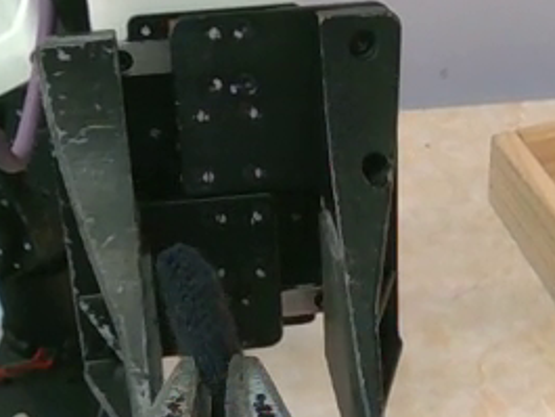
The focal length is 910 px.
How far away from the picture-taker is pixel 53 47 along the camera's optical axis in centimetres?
23.1

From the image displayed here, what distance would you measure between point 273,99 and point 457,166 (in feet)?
1.408

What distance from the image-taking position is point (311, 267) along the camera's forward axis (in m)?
0.274

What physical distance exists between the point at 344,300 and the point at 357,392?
0.91 inches

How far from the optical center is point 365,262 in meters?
0.223

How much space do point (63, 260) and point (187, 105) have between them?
0.835 ft

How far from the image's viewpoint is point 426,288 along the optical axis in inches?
22.00

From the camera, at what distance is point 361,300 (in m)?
0.218

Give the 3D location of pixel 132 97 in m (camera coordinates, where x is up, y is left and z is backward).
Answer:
(0.030, 0.040, -0.251)

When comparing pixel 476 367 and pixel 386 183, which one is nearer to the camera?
pixel 386 183

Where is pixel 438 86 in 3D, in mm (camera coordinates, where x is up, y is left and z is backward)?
(104, -138, -791)

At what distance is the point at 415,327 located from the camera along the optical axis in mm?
530

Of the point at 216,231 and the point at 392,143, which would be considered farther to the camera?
the point at 216,231

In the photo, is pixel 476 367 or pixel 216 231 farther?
pixel 476 367

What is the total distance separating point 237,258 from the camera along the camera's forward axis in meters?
0.264

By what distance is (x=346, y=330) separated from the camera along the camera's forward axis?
0.217 m

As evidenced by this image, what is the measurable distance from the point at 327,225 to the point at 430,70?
570 millimetres

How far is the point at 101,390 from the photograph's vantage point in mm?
260

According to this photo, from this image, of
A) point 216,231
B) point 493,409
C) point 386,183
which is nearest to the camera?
point 386,183

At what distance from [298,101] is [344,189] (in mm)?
34

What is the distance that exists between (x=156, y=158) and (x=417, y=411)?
0.276 metres

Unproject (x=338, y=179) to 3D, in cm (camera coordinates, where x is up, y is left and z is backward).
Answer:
(0.7, -1.5, -23.1)

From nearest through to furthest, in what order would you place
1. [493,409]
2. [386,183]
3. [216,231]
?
[386,183] < [216,231] < [493,409]
